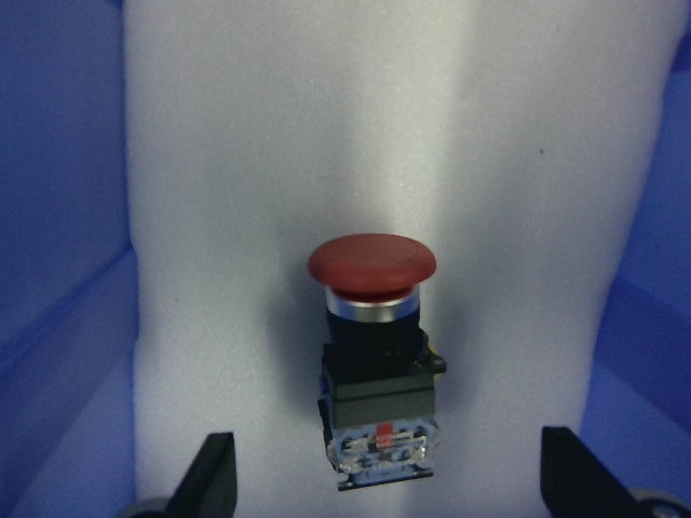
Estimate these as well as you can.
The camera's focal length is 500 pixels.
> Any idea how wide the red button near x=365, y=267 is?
3.8 centimeters
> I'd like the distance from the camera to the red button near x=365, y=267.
14.6 centimeters
